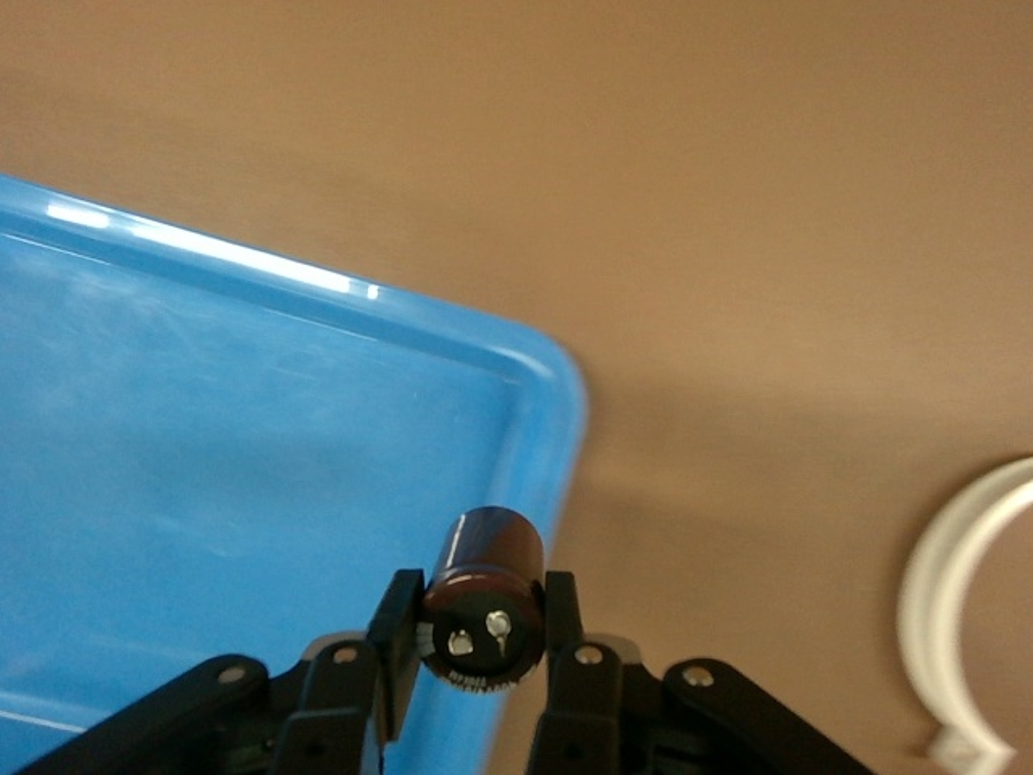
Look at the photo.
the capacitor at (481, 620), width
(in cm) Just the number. 2.7
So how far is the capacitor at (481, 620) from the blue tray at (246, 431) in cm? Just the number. 19.1
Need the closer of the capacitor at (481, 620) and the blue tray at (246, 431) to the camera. capacitor
